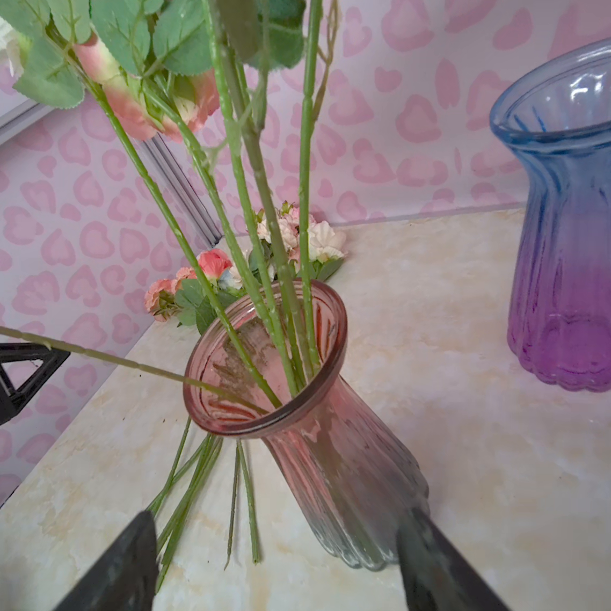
Measuring sideways from the vase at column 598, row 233, which edge of the frame, right or left, could a ruler reach in the shortest distance? Right.
Does the vase fall inside the left half of the frame? No.
